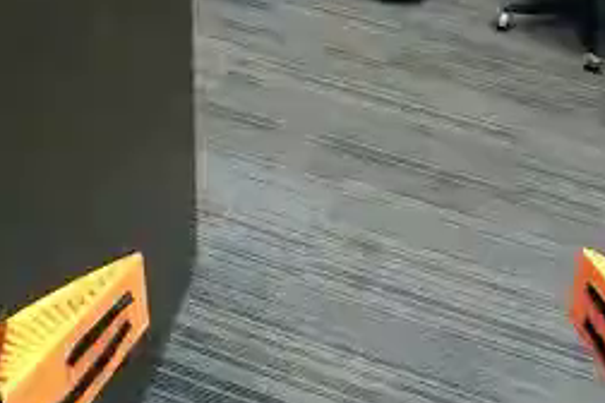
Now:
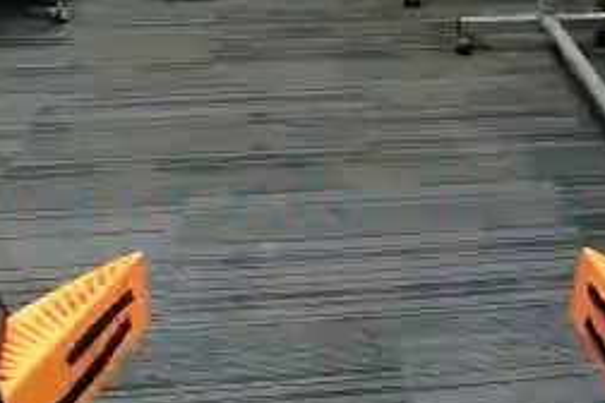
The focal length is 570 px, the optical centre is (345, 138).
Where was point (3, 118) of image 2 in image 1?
[207, 58]
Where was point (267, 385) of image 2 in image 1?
[374, 365]
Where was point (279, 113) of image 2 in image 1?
[440, 131]
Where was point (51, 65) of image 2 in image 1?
[255, 25]
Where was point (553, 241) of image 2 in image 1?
out of view
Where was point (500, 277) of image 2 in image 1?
out of view
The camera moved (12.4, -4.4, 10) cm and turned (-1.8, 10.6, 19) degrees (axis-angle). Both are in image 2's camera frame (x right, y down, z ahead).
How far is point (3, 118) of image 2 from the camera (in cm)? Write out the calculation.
Same point in image 1: (207, 58)
Lens distortion: small
Corrected for the turn = (207, 58) rotated by (1.8, -10.6, -19) degrees = (66, 105)
Shift in x = 66 - 3 = 63 px
Pixels from centre = 66 - 345 = -279 px
Depth = (focal length * move right - pixels from centre * move ahead) / shift = (570 * 12.4 - (-279) * 10) / 63 = (7068 - (-2790)) / 63 = 9858 / 63 = 156.5 cm
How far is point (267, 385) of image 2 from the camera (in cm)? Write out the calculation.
Same point in image 1: (374, 365)
Lens distortion: small
Corrected for the turn = (374, 365) rotated by (1.8, -10.6, -19) degrees = (339, 340)
Shift in x = 339 - 267 = 72 px
Pixels from centre = 339 - 345 = -6 px
Depth = (focal length * move right - pixels from centre * move ahead) / shift = (570 * 12.4 - (-6) * 10) / 72 = (7068 - (-60)) / 72 = 7128 / 72 = 99.0 cm
